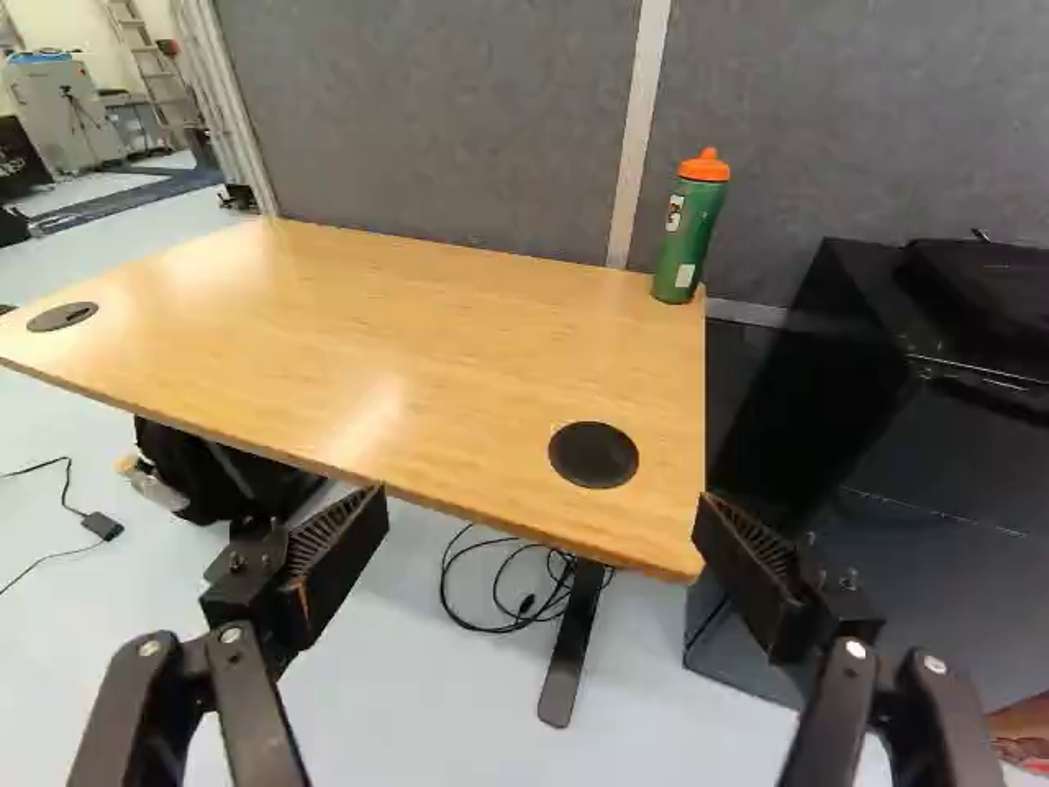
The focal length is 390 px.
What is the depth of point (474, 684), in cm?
79.5
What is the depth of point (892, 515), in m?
0.448
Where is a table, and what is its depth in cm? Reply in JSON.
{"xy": [443, 386], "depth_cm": 49.5}
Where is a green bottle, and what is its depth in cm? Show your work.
Pixel: (689, 235)
Endpoints: (666, 220), (714, 231)
Span in pixels = sqrt((714 - 666)^2 + (231 - 220)^2) = 49 px
Actual span: about 7.4 cm
Distance from the camera = focal length * actual span / span in pixels = 390 * 7.4 / 49 = 58.9 cm
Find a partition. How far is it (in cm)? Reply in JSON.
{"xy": [430, 123], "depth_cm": 73.3}
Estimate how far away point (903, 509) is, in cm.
43.7
